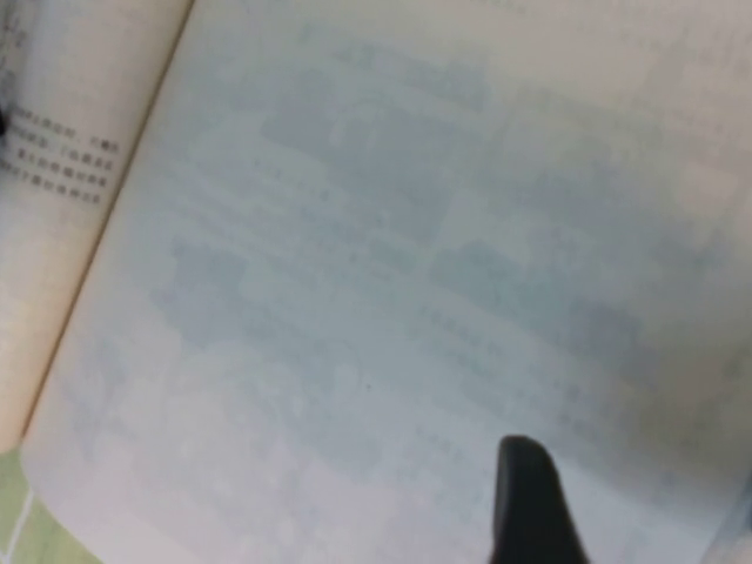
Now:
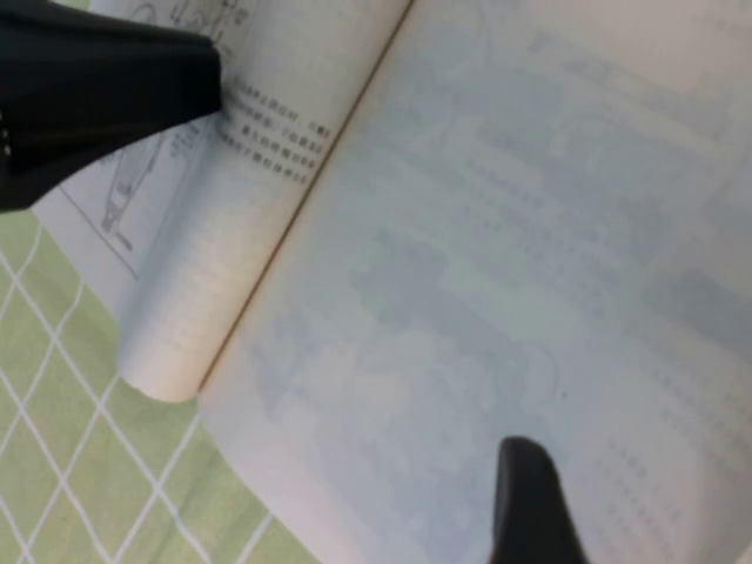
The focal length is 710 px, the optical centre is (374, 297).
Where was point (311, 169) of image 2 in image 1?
[105, 188]
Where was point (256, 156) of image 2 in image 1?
[36, 180]
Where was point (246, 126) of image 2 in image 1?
[21, 149]
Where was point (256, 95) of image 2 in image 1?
[29, 116]
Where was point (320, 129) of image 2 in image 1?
[104, 144]
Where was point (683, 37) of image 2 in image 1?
[434, 12]
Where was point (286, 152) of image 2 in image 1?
[68, 171]
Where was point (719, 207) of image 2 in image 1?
[483, 176]
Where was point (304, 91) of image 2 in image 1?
[76, 105]
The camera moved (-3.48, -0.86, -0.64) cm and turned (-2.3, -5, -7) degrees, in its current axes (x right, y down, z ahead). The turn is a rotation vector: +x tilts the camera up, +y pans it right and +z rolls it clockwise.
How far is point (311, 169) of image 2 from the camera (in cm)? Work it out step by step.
Same point in image 1: (105, 188)
Lens distortion: small
Corrected for the turn = (105, 188) rotated by (2.3, 5, 7) degrees = (188, 134)
Parallax in x = 188 - 311 = -123 px
Pixels from centre = 188 - 374 = -186 px
Depth = (focal length · move right - pixels from centre · move ahead) / parallax = (710 · (-3.48) - (-186) · (-0.64)) / (-123) = (-2470.8 - 119.04) / (-123) = -2589.84 / (-123) = 21.1 cm
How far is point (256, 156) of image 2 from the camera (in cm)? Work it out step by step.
Same point in image 1: (36, 180)
Lens distortion: small
Corrected for the turn = (36, 180) rotated by (2.3, 5, 7) degrees = (124, 120)
Parallax in x = 124 - 256 = -132 px
Pixels from centre = 124 - 374 = -250 px
Depth = (focal length · move right - pixels from centre · move ahead) / parallax = (710 · (-3.48) - (-250) · (-0.64)) / (-132) = (-2470.8 - 160) / (-132) = -2630.8 / (-132) = 19.9 cm
